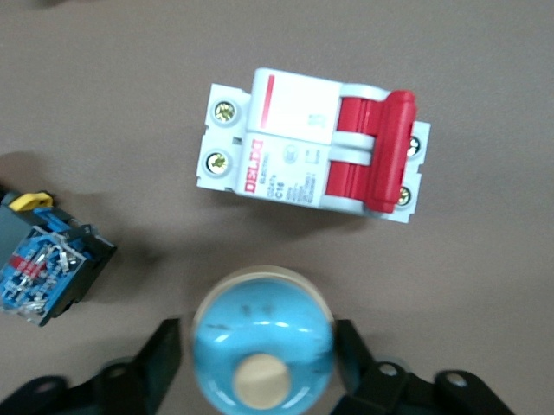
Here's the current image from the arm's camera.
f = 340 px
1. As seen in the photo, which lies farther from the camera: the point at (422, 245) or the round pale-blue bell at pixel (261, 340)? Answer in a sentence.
Between the point at (422, 245) and the round pale-blue bell at pixel (261, 340), the one lying at greater depth is the point at (422, 245).
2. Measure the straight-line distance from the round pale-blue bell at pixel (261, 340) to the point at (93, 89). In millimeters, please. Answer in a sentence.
Going straight from the round pale-blue bell at pixel (261, 340) to the point at (93, 89) covers 132 mm.
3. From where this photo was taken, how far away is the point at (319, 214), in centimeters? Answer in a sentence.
Seen from the camera, the point at (319, 214) lies at a depth of 15.6 cm.
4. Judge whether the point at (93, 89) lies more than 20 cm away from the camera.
no
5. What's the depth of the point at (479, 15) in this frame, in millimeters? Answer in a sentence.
The point at (479, 15) lies at roughly 154 mm from the camera.
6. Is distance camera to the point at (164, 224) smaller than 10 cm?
no
